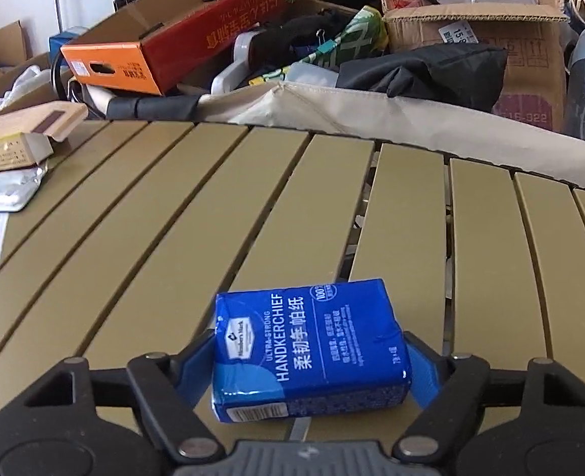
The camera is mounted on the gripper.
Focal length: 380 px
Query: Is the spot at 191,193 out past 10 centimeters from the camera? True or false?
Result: True.
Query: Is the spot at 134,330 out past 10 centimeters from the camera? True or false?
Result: True.
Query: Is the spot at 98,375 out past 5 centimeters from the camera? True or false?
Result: True.
